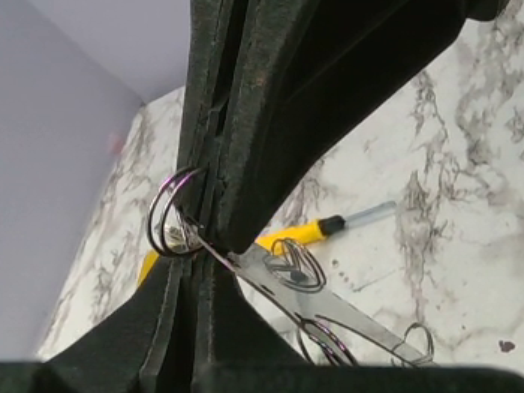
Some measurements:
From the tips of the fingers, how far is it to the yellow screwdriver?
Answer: 14.3in
